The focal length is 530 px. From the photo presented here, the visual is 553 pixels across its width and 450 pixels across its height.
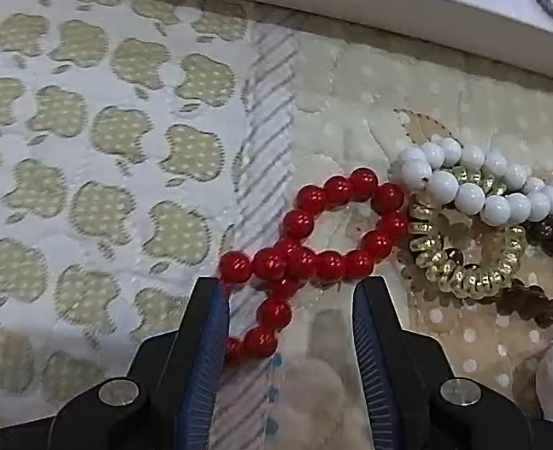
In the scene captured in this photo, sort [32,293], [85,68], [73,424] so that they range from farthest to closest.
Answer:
[85,68] > [32,293] > [73,424]

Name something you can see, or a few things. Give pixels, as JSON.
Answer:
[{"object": "gold coil tie", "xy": [464, 264]}, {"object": "white bead bracelet", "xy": [464, 192]}, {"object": "red bead bracelet", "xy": [319, 243]}]

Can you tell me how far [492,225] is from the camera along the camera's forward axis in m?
0.15

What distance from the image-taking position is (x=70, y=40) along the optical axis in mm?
163

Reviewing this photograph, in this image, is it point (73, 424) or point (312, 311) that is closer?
point (73, 424)

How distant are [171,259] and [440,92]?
0.375 ft

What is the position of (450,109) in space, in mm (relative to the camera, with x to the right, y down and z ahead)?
(64, -42, 184)

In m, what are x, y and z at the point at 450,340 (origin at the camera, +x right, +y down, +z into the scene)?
(0.055, 0.038, 0.161)

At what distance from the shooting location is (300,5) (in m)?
0.17

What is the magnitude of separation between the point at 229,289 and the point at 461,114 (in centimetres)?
10.6

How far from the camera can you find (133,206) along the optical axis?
0.506 feet

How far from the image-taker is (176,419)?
0.256 feet

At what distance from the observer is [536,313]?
0.17 meters

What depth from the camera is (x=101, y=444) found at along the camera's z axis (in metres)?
0.07

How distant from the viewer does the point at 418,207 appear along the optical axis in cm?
15.6

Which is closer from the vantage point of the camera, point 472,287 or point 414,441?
point 414,441

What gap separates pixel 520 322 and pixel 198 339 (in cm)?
12.1

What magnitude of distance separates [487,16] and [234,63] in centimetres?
9.0
